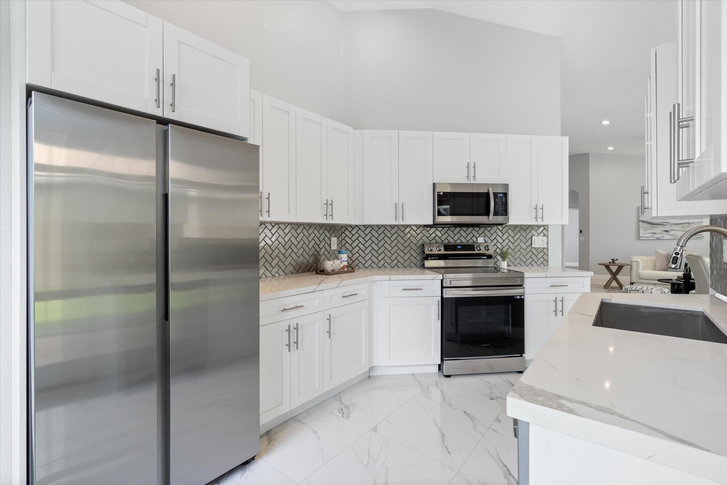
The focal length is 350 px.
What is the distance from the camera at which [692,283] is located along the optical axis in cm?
390

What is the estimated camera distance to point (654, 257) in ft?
24.3

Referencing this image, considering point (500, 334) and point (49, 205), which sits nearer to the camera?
point (49, 205)

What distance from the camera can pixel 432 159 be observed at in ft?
11.1

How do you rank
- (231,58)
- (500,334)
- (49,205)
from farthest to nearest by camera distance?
(500,334) > (231,58) > (49,205)

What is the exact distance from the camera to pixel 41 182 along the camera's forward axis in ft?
3.88

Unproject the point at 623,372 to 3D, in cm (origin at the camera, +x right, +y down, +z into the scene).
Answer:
(63, 31, 83)

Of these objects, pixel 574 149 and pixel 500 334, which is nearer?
pixel 500 334

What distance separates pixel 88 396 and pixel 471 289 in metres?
2.66

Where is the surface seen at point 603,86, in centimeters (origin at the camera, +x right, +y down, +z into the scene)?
(345, -224, 499)

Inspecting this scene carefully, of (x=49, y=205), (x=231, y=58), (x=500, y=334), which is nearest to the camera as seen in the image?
(x=49, y=205)

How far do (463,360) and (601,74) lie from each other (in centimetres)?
427

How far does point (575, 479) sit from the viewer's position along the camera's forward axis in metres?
0.66

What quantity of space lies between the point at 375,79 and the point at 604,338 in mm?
3312

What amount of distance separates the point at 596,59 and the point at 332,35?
325cm

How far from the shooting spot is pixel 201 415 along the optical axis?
1595 millimetres

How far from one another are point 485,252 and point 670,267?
8.43 ft

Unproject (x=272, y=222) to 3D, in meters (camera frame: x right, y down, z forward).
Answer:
(-0.75, -0.16, 2.88)

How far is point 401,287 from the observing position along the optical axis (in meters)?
3.04

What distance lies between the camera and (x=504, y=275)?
10.2 feet

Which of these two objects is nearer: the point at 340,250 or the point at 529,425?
the point at 529,425

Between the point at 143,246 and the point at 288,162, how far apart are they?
55.1 inches

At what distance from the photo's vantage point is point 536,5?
3.31 meters
